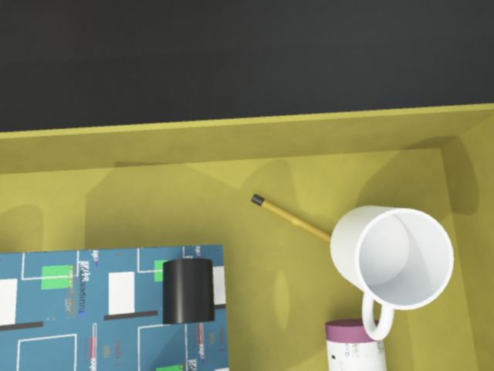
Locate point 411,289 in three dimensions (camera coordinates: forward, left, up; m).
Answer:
(0.354, -0.148, -0.093)

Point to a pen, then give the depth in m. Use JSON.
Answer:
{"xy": [292, 218], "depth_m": 0.438}

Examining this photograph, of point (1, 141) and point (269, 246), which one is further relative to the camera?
point (269, 246)

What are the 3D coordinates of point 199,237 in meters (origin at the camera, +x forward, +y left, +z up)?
(0.444, 0.053, -0.059)

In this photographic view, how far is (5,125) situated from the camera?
1.556ft

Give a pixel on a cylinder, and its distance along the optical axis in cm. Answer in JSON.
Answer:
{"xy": [187, 291], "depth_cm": 32.3}

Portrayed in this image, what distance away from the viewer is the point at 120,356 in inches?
13.31

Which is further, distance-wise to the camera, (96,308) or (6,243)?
(6,243)

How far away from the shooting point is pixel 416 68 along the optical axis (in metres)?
0.489

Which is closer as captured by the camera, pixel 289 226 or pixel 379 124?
pixel 379 124

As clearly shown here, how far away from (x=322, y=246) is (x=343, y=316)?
7.8cm

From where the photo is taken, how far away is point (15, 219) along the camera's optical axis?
448mm

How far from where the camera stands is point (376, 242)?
397mm

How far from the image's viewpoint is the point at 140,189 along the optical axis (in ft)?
1.493

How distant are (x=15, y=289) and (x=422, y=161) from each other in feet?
1.423

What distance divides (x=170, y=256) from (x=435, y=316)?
0.291m

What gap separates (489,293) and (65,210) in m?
0.456

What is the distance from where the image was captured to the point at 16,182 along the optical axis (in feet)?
1.499

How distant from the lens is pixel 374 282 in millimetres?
397
